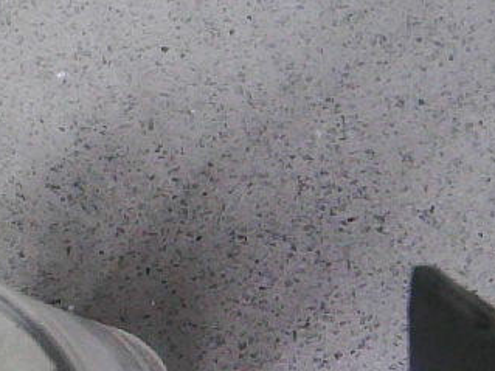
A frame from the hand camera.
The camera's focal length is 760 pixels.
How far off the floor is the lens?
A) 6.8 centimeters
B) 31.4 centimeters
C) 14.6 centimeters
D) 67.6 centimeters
B
